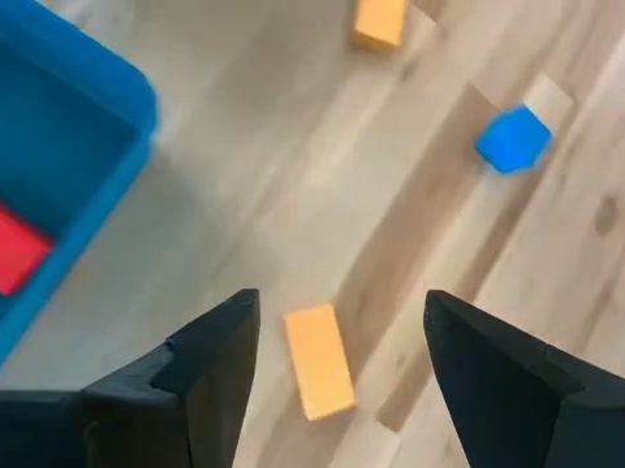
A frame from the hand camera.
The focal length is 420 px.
For a person standing where the camera is and facing the same way, which hand, left or right, is farther from the blue plastic bin located at 9,195? -> right
If the blue plastic bin located at 9,195 were pushed directly away from the centre of the photo, which way would it move in the image, right or left? -> left
